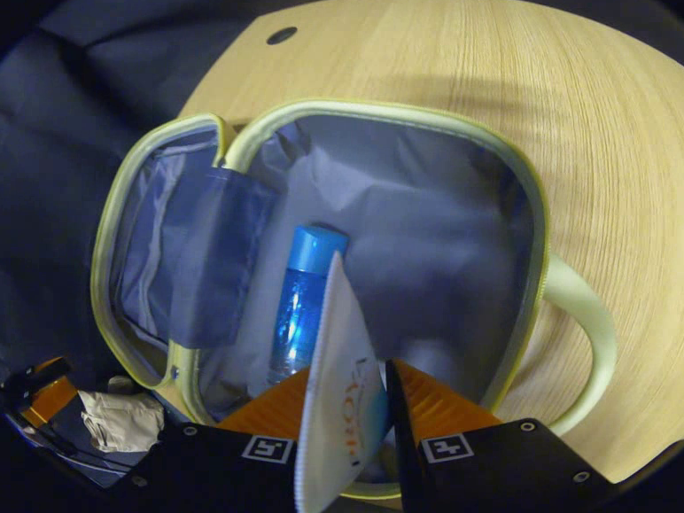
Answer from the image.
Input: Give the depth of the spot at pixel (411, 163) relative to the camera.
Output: around 180mm
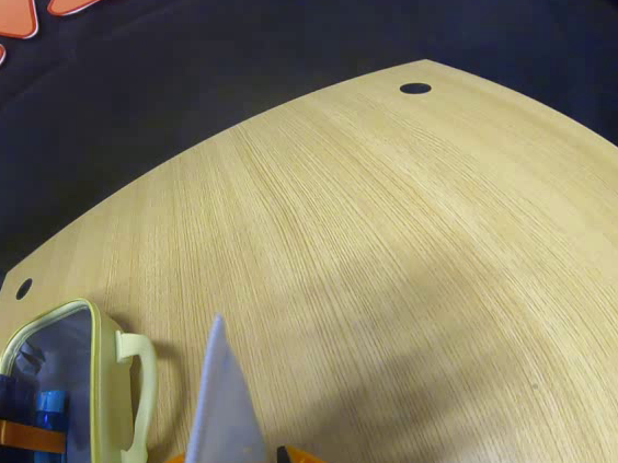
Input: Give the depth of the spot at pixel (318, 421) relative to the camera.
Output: around 234mm
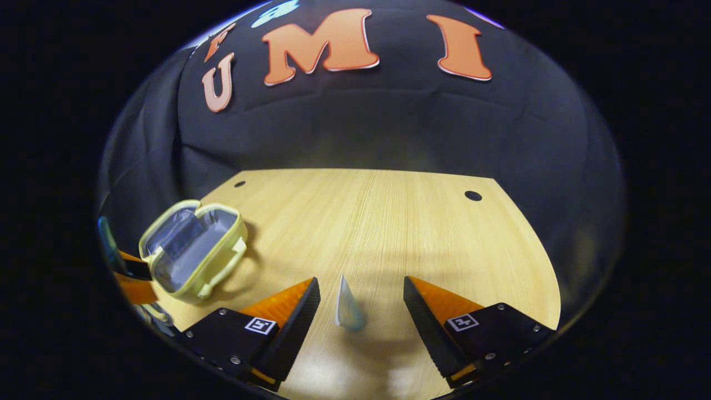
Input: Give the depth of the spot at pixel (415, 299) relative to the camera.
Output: around 111mm
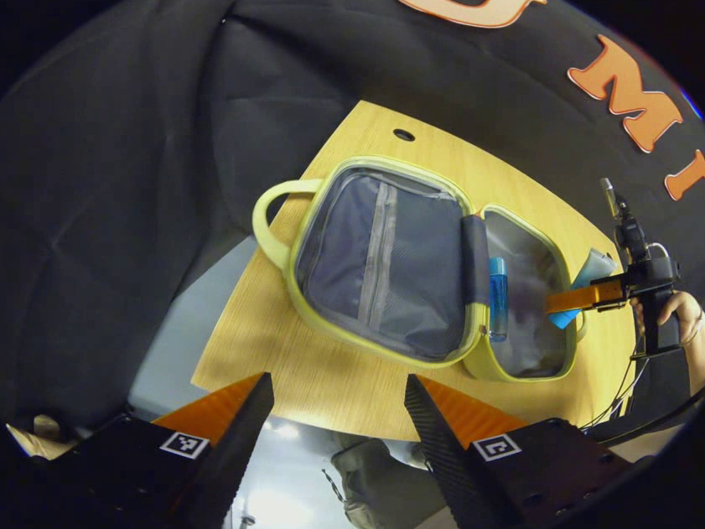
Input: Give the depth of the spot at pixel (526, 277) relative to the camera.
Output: around 470mm
